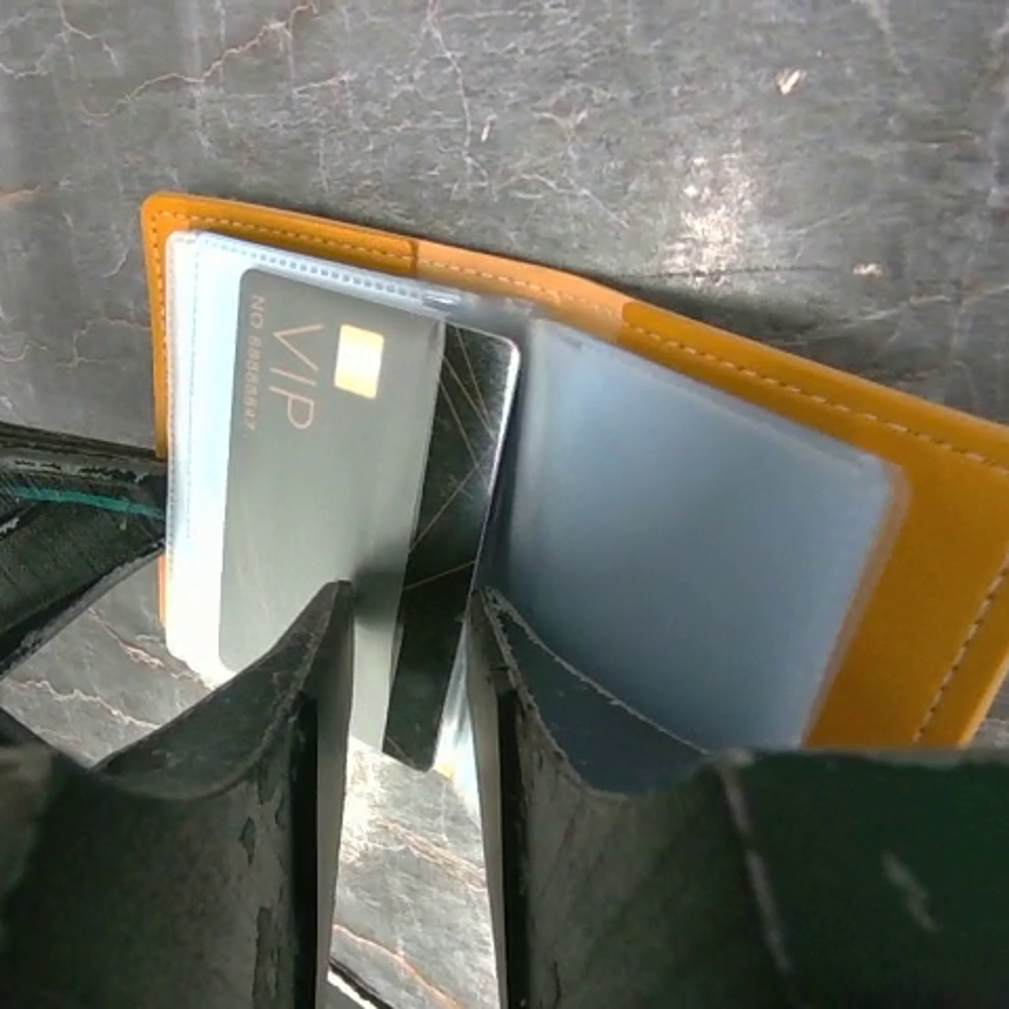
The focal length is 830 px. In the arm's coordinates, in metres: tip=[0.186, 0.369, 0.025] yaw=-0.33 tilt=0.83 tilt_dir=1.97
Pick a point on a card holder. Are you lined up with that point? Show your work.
Card holder: at (999, 499)
Spot straight below the gripper: (407, 604)
Error right in the picture ~ 0.083 m
Error up in the picture ~ 0.035 m
Picture right, in the arm's axes = (cos(yaw), sin(yaw)) = (cos(-0.33), sin(-0.33)) = (0.946, -0.324)
Picture up, in the arm's axes = (-sin(yaw), cos(yaw)) = (0.324, 0.946)
Move = error right * picture right + error up * picture up = 0.083 * (0.946, -0.324) + 0.035 * (0.324, 0.946) = (0.090, 0.006) m
Goal = tip + move = (0.186, 0.369) + (0.090, 0.006) = (0.276, 0.375) m
Length of the move = sqrt(0.090**2 + 0.006**2) = 0.090 m
Lined up (within 0.02 m)? 0.090 >= 0.02, so no
